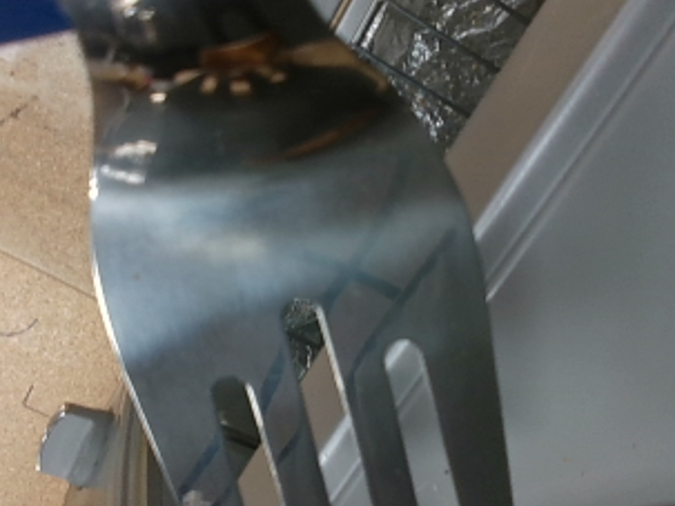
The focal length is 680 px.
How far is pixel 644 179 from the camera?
13.5cm

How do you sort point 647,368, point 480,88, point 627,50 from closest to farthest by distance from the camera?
point 627,50 < point 647,368 < point 480,88

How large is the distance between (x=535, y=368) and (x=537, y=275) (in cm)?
2.3

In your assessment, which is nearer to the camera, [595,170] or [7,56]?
[595,170]

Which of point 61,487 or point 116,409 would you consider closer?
point 116,409

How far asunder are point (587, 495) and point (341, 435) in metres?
0.061

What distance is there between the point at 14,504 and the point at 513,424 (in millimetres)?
421

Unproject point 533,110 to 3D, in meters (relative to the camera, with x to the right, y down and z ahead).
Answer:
(0.039, -0.028, 0.134)

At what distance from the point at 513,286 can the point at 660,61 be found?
0.051m

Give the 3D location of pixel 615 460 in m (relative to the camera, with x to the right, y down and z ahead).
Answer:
(0.065, 0.049, 0.160)

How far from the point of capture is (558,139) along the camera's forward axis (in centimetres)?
13.2

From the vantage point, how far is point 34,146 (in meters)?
0.370

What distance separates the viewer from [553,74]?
0.132 meters

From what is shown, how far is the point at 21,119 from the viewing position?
36.4 cm

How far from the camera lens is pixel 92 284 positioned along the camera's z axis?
401 millimetres

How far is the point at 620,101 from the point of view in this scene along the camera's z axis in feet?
0.423

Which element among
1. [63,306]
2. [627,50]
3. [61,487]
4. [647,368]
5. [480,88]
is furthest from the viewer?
[61,487]

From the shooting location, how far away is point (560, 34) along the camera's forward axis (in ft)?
0.436

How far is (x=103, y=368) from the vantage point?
42.6 centimetres

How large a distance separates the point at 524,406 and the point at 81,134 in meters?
0.297

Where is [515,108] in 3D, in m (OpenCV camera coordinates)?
(0.036, -0.029, 0.138)

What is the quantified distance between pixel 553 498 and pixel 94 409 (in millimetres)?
218

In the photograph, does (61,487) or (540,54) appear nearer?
(540,54)
